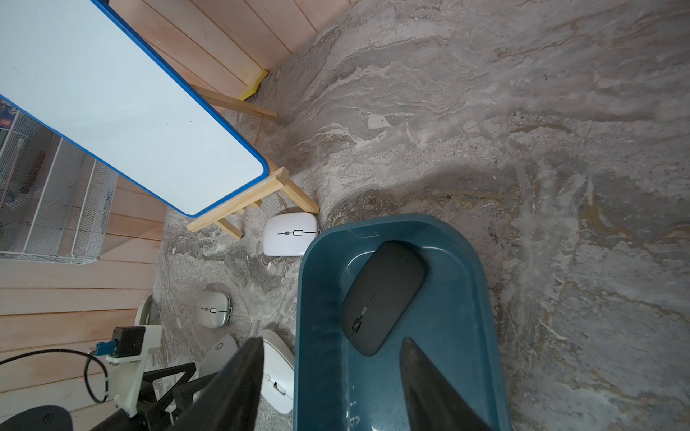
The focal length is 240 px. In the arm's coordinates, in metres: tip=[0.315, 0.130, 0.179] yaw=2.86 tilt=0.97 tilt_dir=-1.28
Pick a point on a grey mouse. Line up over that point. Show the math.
Grey mouse: pixel (389, 280)
Spot straight below the gripper: (445, 319)
Error right in the picture ≈ -0.044 m
Error up in the picture ≈ 0.032 m
Picture right, in the arm's axes = (cos(yaw), sin(yaw)) = (cos(2.86), sin(2.86)) = (-0.961, 0.278)
Picture up, in the arm's axes = (-sin(yaw), cos(yaw)) = (-0.278, -0.961)
Move = error right · picture right + error up · picture up = -0.044 · (-0.961, 0.278) + 0.032 · (-0.278, -0.961) = (0.033, -0.043) m
New position = tip + move = (0.315, 0.130) + (0.033, -0.043) = (0.348, 0.087) m
Distance to move = √(0.033² + (-0.043)²) = 0.054 m
Already lined up (within 0.02 m)? 0.054 ≥ 0.02, so no
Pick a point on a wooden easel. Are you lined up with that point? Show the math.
Wooden easel: pixel (279, 181)
Spot straight below the gripper: (445, 319)
Error right in the picture ≈ -0.142 m
Error up in the picture ≈ 0.134 m
Picture right, in the arm's axes = (cos(yaw), sin(yaw)) = (cos(2.86), sin(2.86)) = (-0.961, 0.278)
Picture up, in the arm's axes = (-sin(yaw), cos(yaw)) = (-0.278, -0.961)
Move = error right · picture right + error up · picture up = -0.142 · (-0.961, 0.278) + 0.134 · (-0.278, -0.961) = (0.099, -0.168) m
New position = tip + move = (0.315, 0.130) + (0.099, -0.168) = (0.414, -0.038) m
Distance to move = √(0.099² + (-0.168)²) = 0.195 m
Lined up (within 0.02 m)? 0.195 ≥ 0.02, so no
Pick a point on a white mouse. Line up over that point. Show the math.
White mouse: pixel (214, 310)
Spot straight below the gripper: (445, 319)
Error right in the picture ≈ -0.380 m
Error up in the picture ≈ -0.010 m, ignoring height (the point only appears above the landing spot because of the viewpoint)
Picture right, in the arm's axes = (cos(yaw), sin(yaw)) = (cos(2.86), sin(2.86)) = (-0.961, 0.278)
Picture up, in the arm's axes = (-sin(yaw), cos(yaw)) = (-0.278, -0.961)
Move = error right · picture right + error up · picture up = -0.380 · (-0.961, 0.278) + (-0.010) · (-0.278, -0.961) = (0.368, -0.096) m
New position = tip + move = (0.315, 0.130) + (0.368, -0.096) = (0.683, 0.034) m
Distance to move = √(0.368² + (-0.096)²) = 0.380 m
Already lined up (within 0.02 m)? 0.380 ≥ 0.02, so no
